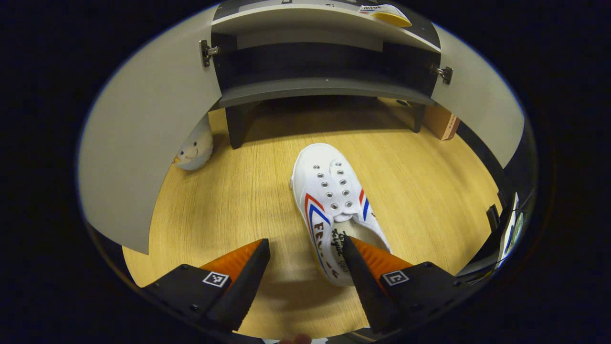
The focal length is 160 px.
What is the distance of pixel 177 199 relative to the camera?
0.207m

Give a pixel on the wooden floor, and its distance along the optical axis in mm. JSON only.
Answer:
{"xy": [229, 191], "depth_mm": 226}

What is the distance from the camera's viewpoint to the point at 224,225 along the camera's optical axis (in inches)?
7.51

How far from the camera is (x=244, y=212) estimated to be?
206 mm

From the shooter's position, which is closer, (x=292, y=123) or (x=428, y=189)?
(x=428, y=189)

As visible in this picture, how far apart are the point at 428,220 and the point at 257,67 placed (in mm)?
638

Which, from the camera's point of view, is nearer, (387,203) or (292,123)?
(387,203)

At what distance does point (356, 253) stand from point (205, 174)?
28.0 centimetres

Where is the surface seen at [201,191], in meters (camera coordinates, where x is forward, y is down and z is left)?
(0.222, 0.034, 0.180)

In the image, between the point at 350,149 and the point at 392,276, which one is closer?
the point at 392,276

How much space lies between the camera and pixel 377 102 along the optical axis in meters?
0.444

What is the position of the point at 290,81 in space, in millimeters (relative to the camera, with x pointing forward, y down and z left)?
(223, -185, 24)

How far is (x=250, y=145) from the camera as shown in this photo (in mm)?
295

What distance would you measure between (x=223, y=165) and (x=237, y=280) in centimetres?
24.1

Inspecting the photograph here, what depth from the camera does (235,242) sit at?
17.6 centimetres

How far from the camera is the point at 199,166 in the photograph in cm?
24.7

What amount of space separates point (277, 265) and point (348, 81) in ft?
1.221

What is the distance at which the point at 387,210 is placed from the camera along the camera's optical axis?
21.3 cm
